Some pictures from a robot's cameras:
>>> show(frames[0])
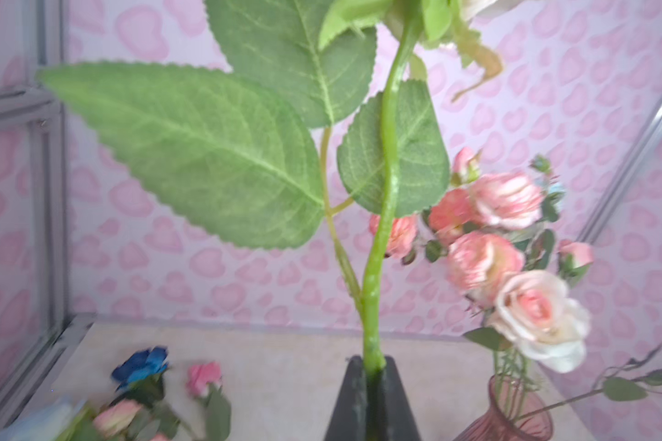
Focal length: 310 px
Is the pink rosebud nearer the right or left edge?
right

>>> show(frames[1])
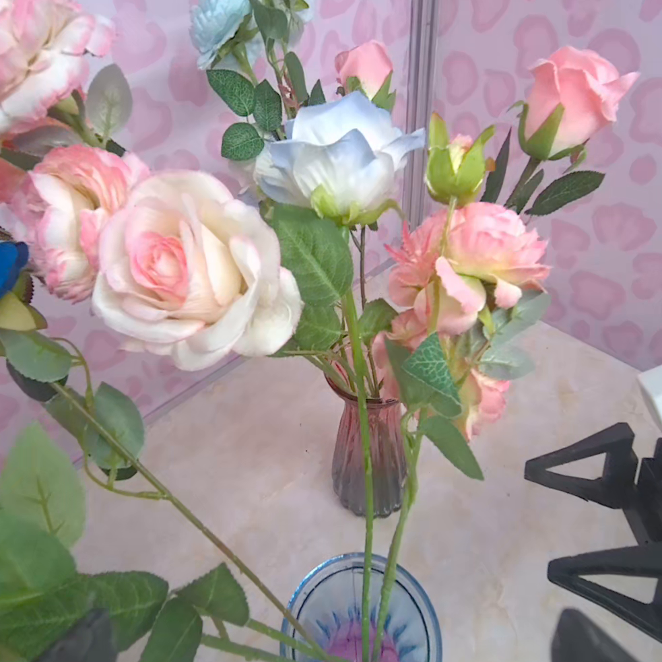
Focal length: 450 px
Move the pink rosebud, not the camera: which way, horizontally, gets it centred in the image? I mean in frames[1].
left

